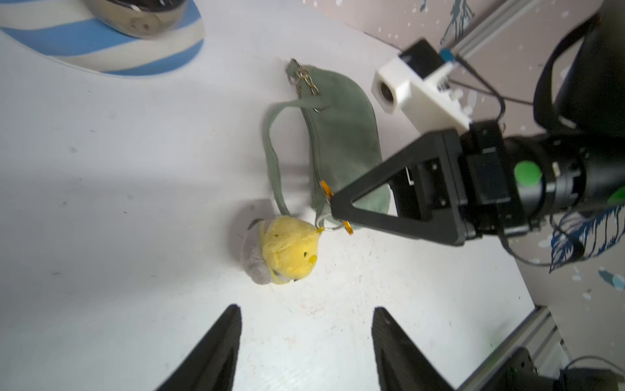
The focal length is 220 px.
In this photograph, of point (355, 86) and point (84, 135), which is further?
point (355, 86)

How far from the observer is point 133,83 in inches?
9.59

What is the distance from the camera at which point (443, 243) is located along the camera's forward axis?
0.417 ft

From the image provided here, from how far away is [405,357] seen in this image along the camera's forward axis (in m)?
0.067

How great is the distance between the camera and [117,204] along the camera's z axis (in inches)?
7.94

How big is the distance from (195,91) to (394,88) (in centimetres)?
23.9

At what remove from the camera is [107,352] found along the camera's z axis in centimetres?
16.9

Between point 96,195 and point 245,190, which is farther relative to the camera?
point 245,190

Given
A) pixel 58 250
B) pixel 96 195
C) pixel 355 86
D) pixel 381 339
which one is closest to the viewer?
pixel 381 339

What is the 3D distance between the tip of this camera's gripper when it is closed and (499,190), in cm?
11.7

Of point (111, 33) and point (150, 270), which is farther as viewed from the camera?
point (111, 33)

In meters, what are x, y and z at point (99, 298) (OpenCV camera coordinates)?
(-0.168, 0.081, 0.176)

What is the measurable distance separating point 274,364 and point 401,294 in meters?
0.212

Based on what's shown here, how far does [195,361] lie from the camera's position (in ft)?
0.217

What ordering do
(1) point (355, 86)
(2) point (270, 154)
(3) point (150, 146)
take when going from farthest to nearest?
(1) point (355, 86) → (2) point (270, 154) → (3) point (150, 146)

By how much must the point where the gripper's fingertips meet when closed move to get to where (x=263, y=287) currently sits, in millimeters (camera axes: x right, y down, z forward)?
(-49, 48, 146)

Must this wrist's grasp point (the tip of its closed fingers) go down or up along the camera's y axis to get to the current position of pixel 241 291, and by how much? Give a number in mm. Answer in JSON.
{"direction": "down", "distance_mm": 48}

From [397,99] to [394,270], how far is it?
0.856 feet

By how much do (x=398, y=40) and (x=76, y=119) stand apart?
784mm

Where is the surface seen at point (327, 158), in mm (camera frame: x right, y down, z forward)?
(30, -48, 348)

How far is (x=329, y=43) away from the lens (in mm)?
471

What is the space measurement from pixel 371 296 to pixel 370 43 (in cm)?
56.2

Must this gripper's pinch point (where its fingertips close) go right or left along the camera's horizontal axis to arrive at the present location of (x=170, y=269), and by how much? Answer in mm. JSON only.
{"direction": "left", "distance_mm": 130}

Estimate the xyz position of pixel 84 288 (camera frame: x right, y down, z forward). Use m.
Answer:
(-0.178, 0.072, 0.174)

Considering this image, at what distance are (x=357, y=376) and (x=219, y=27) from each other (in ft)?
1.589

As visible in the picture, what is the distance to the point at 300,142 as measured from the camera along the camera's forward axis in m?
0.337

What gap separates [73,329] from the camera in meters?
0.164
